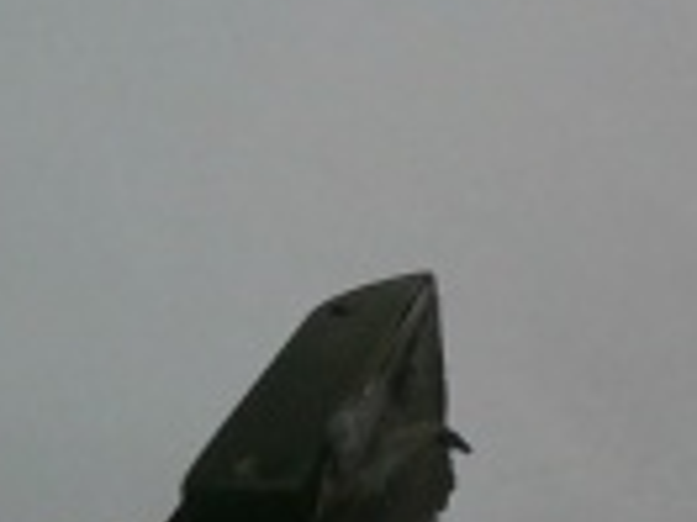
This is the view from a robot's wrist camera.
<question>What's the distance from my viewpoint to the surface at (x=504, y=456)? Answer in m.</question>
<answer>approximately 0.199 meters</answer>
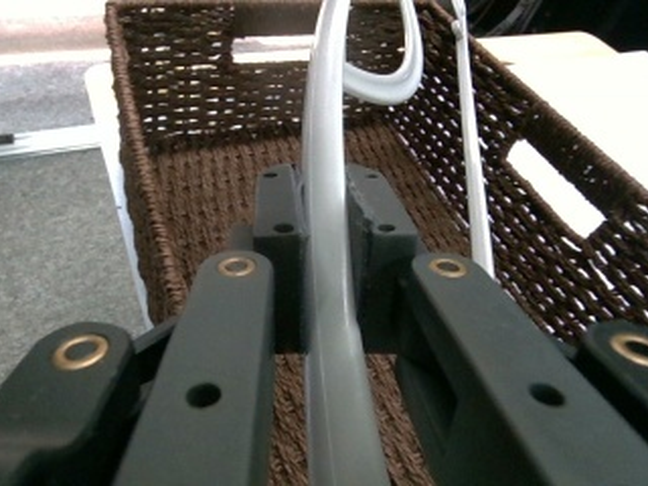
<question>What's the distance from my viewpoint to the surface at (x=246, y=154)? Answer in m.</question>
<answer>approximately 0.367 meters</answer>
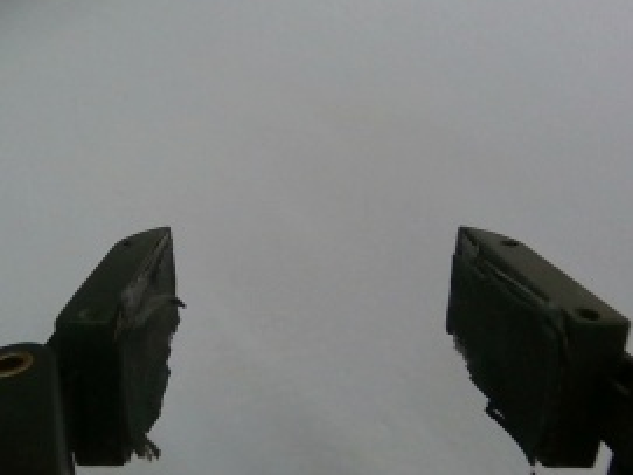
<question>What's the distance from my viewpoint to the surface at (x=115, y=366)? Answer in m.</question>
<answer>approximately 0.069 meters</answer>
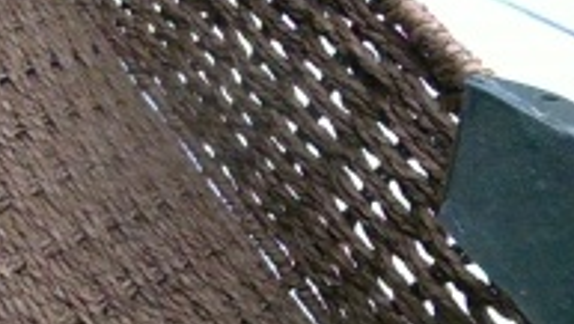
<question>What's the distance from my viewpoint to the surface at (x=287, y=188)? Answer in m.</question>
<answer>approximately 0.217 meters</answer>
